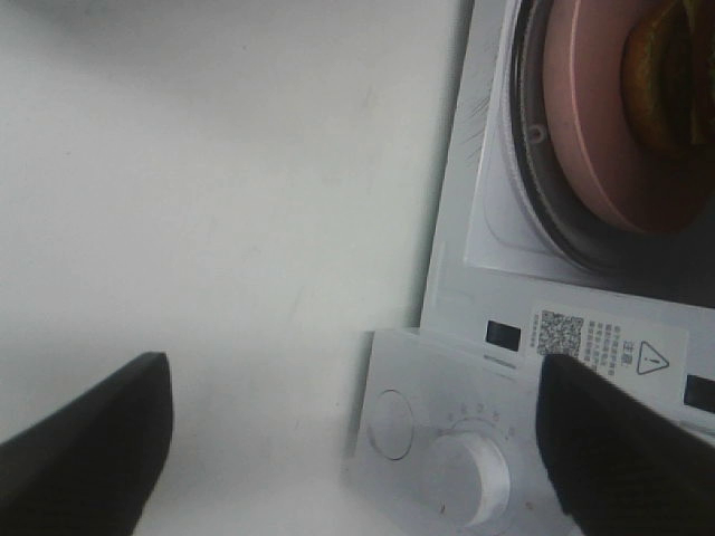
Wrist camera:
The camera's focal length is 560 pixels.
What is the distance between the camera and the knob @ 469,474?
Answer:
The camera is 0.238 m from the knob @ 469,474.
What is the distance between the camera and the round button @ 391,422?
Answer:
The camera is 0.310 m from the round button @ 391,422.
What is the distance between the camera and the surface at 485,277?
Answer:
The camera is 0.306 m from the surface at 485,277.
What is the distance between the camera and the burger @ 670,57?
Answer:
The camera is 0.363 m from the burger @ 670,57.
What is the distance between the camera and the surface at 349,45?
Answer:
The camera is 0.321 m from the surface at 349,45.
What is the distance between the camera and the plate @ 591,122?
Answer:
The camera is 0.364 m from the plate @ 591,122.
